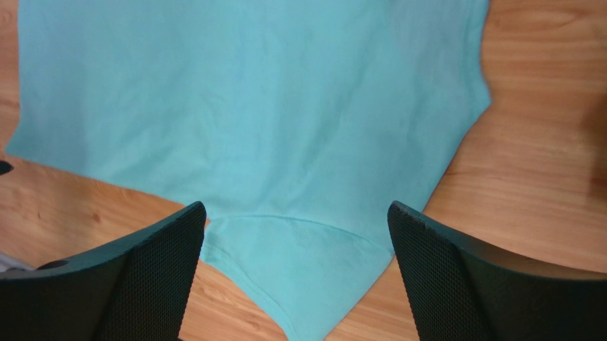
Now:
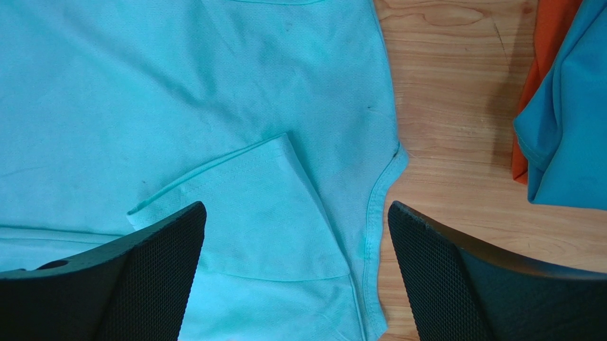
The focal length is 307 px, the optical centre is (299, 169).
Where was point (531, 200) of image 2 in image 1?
out of view
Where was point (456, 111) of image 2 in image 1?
[536, 126]
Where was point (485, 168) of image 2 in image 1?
[578, 198]
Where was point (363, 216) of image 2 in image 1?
hidden
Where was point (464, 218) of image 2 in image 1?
[545, 258]
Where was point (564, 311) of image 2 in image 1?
on the gripper
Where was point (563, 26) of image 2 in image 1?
out of view
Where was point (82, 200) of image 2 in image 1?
[172, 184]
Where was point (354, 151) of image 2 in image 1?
[409, 163]
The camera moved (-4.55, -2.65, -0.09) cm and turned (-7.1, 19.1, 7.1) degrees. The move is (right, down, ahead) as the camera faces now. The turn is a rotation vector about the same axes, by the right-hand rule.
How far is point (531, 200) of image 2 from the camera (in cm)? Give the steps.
Same point in image 1: out of view, so can't triangulate
Depth by eye ≈ 21.5 cm
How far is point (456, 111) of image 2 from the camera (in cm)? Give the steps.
Same point in image 1: (536, 126)
Lens distortion: small
With the camera's turn undone = (536, 126) rotated by (7.1, -19.1, -7.1) degrees = (398, 77)
Disparity in x = 398 − 456 = -58 px
Pixels from centre = 398 − 299 = 99 px
Depth = (focal length × move right − pixels from centre × move ahead) / disparity = (307 × (-4.55) − 99 × (-0.09)) / (-58) = (-1396.85 − (-8.91)) / (-58) = -1387.94 / (-58) = 23.9 cm
